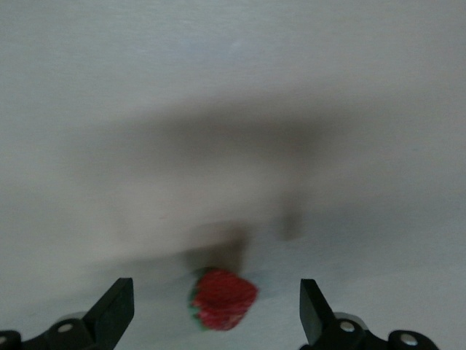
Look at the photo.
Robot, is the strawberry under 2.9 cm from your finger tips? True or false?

true

